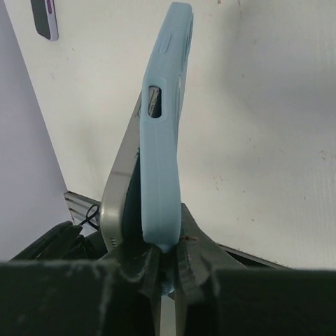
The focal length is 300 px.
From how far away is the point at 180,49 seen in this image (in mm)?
131

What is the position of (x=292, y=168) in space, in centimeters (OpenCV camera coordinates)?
(9.5, 0.1, 22.8)

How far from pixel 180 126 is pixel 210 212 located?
99mm

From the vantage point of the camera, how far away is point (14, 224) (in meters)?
0.740

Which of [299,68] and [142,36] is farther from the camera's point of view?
[142,36]

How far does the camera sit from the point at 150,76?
11.5 centimetres

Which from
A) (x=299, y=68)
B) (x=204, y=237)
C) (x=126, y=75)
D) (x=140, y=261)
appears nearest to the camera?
(x=140, y=261)

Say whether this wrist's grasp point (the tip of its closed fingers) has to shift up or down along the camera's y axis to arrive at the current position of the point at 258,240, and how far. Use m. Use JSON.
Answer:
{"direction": "down", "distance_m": 0.049}

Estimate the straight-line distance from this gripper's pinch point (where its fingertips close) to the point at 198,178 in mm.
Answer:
178

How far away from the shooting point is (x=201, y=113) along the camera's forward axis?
28.8 cm

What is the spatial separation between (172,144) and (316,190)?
16.1 cm

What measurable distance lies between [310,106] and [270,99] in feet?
0.102

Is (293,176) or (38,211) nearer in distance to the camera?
(293,176)

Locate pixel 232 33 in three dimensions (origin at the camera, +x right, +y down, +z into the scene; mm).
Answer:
(50, -104, 233)

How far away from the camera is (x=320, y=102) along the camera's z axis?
19.6cm

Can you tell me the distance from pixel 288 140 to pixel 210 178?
0.335 ft

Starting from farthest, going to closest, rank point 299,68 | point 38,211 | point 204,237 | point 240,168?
point 38,211, point 240,168, point 299,68, point 204,237

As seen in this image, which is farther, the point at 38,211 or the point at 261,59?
the point at 38,211

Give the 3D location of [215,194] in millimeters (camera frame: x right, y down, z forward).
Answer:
(49, 28, 310)

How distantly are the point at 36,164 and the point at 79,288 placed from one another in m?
0.790

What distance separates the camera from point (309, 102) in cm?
20.1

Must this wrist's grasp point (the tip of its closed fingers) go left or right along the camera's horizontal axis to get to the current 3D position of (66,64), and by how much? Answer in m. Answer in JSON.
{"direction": "left", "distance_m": 0.171}

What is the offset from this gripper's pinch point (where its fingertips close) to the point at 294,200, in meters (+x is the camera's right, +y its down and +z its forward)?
(0.099, 0.006, 0.086)

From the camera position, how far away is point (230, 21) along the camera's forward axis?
230 mm

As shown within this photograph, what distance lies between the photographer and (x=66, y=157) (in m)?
0.677

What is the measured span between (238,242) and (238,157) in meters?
0.093

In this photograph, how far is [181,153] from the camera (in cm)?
33.5
